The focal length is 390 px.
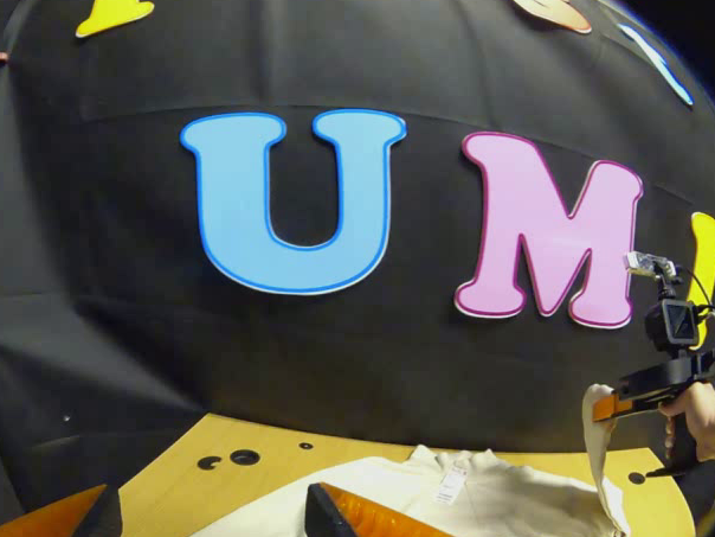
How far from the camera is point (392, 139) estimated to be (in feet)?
1.75

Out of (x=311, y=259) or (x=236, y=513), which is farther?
(x=311, y=259)

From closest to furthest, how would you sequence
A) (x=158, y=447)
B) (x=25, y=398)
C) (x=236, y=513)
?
1. (x=236, y=513)
2. (x=25, y=398)
3. (x=158, y=447)

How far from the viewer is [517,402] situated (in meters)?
0.61

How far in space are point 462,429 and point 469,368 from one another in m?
0.14

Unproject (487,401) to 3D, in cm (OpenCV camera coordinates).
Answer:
(24.8, 24.2, 61.3)

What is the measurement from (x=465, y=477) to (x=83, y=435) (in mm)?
740

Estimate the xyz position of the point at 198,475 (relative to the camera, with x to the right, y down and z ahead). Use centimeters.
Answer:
(-21.9, 35.9, 45.7)

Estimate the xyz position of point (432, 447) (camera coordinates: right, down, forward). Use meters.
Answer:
(0.169, 0.360, 0.639)

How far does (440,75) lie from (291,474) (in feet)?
2.43

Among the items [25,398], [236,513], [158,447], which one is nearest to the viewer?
[236,513]

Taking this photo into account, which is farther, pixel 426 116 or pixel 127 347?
pixel 127 347

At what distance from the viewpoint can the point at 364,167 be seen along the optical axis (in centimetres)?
53.9

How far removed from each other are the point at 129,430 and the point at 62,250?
0.44 meters

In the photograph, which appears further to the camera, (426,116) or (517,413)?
(517,413)

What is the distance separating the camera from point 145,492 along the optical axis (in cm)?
38.2

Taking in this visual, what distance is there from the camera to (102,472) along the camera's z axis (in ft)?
1.67

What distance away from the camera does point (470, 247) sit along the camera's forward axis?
559 mm

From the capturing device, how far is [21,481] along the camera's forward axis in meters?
0.39

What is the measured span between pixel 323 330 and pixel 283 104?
0.40 metres

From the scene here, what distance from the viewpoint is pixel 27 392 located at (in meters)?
0.45

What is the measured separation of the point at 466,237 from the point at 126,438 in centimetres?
73.9

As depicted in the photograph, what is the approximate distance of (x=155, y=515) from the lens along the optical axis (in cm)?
34.3
